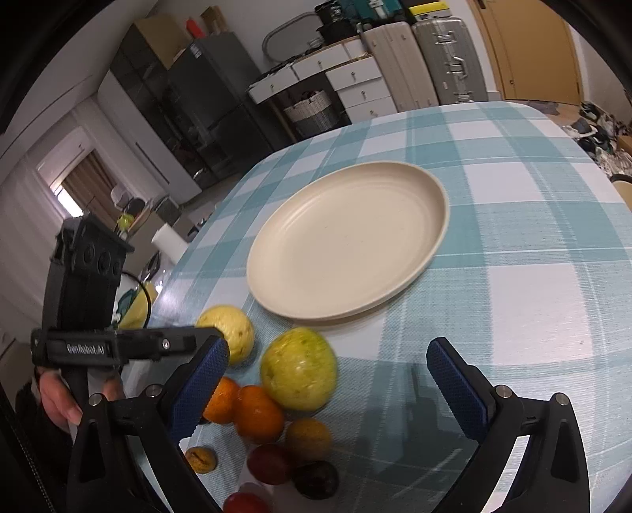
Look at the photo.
depth of the surface at 403,377
I need it in mm.
133
Determine the distance from the surface at 412,368 to the surface at 291,356. I need it in mm.
73
What is the true 3D distance from the surface at 277,70 to the surface at 183,287, in mm?
1763
What is the distance between the camera and the surface at 315,296, in mm?
202
Would you say the surface at 291,356 or the surface at 183,287 is farther from the camera?
surface at 183,287
What is the distance between the camera and the surface at 501,383, in mm?
101
